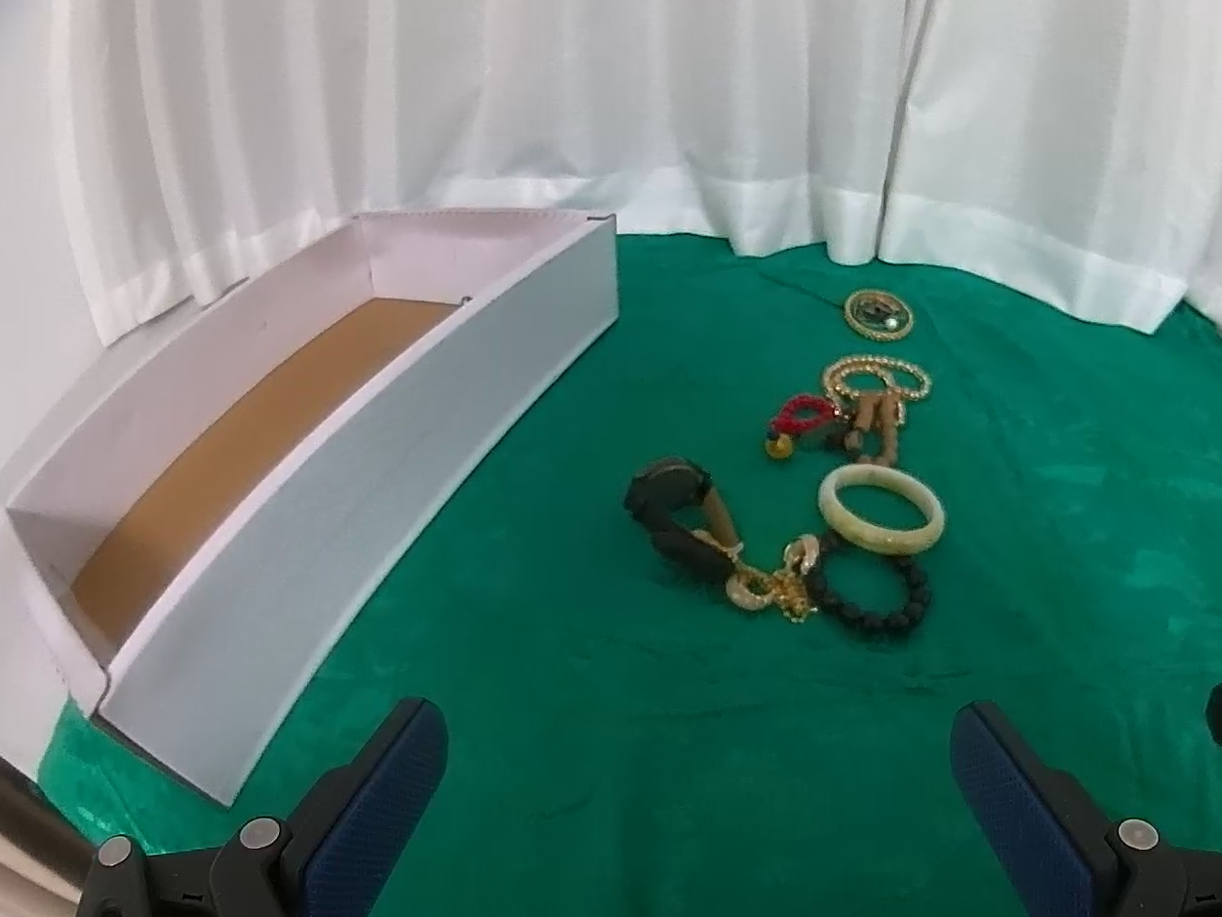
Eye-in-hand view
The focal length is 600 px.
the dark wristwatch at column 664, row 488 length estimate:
0.075 m
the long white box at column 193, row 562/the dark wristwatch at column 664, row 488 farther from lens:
the dark wristwatch
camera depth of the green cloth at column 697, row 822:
0.223 m
